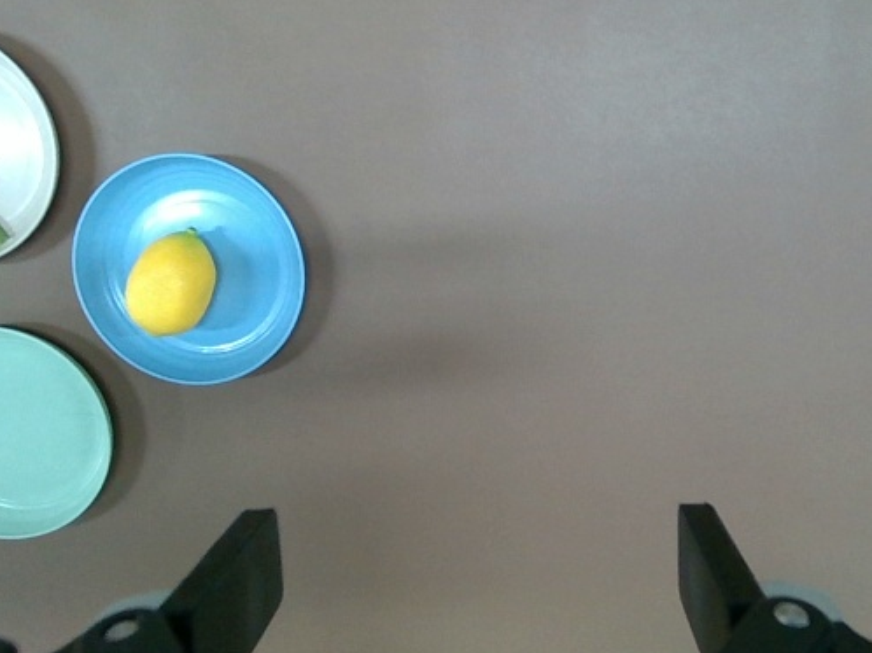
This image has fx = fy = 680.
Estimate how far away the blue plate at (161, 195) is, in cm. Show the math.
Physical size ~ 19.7 cm
Opposite edges: (72, 269), (303, 269)
Apparent size = 303 - 72 = 231 px
Depth = focal length * physical size / apparent size = 680 * 19.7 / 231 = 58.0 cm
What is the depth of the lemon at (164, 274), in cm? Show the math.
Physical size ~ 7.2 cm
Opposite edges: (150, 245), (192, 328)
Apparent size = sqrt((192 - 150)**2 + (328 - 245)**2) = 93 px
Depth = focal length * physical size / apparent size = 680 * 7.2 / 93 = 52.6 cm
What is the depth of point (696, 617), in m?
0.134
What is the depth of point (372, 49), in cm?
55.9
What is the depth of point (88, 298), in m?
0.576
